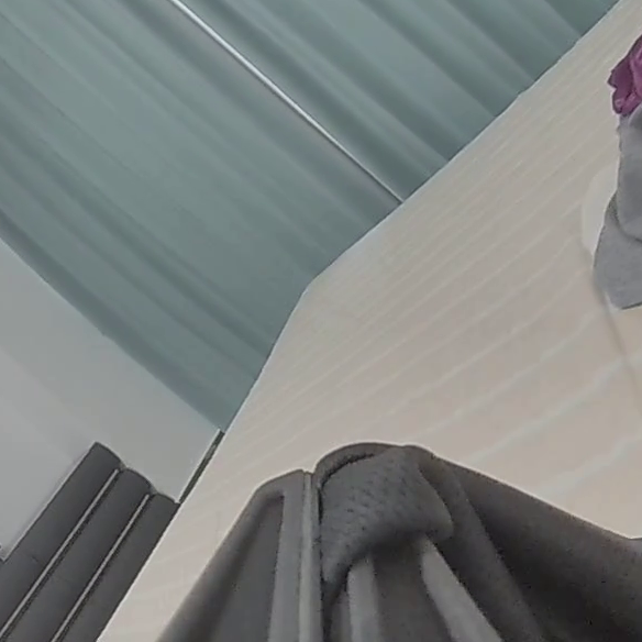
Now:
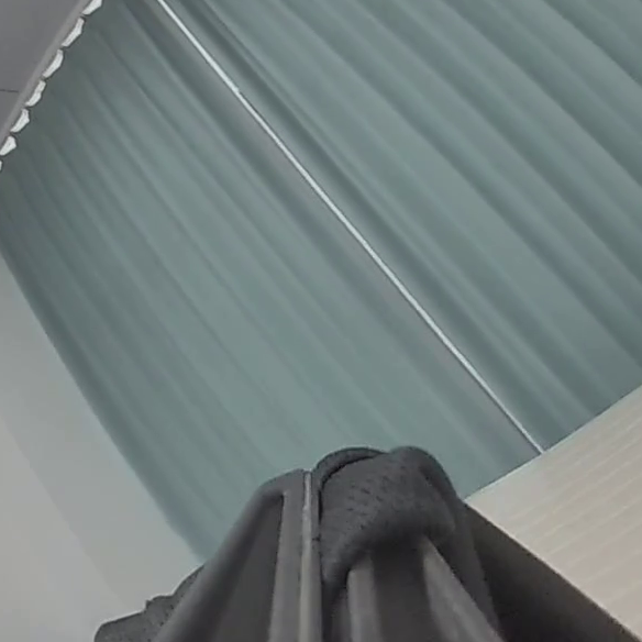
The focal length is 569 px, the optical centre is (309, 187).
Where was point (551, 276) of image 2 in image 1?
[392, 34]
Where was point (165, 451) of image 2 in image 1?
[79, 265]
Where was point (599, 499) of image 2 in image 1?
[418, 247]
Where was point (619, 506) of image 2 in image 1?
[428, 252]
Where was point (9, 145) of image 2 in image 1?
out of view
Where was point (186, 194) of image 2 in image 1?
[34, 13]
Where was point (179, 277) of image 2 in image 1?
[48, 97]
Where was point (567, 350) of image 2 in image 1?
[419, 106]
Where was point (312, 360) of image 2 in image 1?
[184, 151]
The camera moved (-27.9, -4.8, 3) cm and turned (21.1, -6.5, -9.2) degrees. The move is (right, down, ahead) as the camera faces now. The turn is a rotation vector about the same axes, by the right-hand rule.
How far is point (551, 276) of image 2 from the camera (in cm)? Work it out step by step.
Same point in image 1: (392, 34)
Lens distortion: too large to triangulate
Estimated depth: about 167.8 cm
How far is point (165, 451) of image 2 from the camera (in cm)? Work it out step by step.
Same point in image 1: (79, 265)
Lens distortion: too large to triangulate
Estimated depth: about 238.3 cm
